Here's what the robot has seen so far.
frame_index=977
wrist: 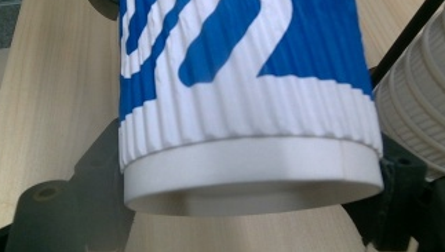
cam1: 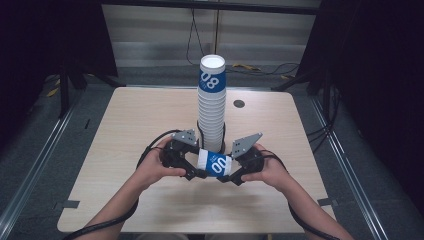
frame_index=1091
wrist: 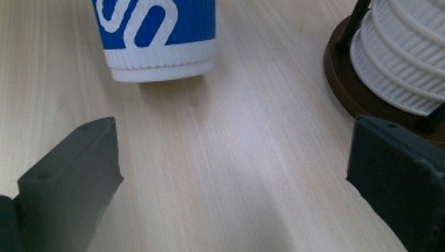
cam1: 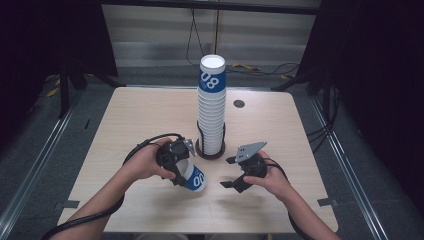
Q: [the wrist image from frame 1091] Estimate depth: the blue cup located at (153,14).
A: Around 13.1 cm.
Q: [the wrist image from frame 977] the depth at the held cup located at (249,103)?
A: Around 5.5 cm.
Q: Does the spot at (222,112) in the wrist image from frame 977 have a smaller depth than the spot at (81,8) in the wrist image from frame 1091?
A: Yes.
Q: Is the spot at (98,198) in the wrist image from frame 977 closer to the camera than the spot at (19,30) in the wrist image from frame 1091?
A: Yes.
